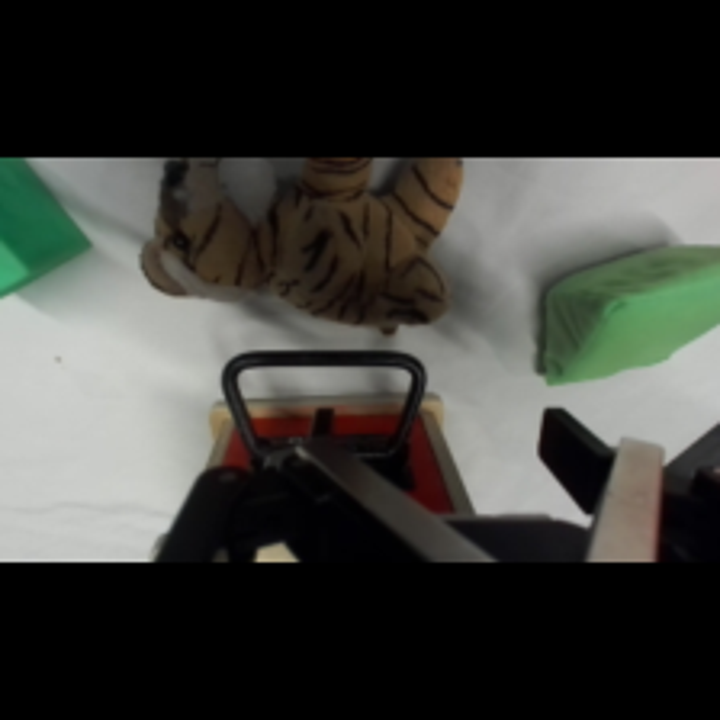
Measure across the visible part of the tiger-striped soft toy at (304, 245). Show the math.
True size ≈ 13.7 cm
Endpoints: (146, 245), (429, 245)
Size in pixels = 429 - 146 = 283 px
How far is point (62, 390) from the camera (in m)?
0.247
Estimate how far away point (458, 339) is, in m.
0.251
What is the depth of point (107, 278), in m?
0.217
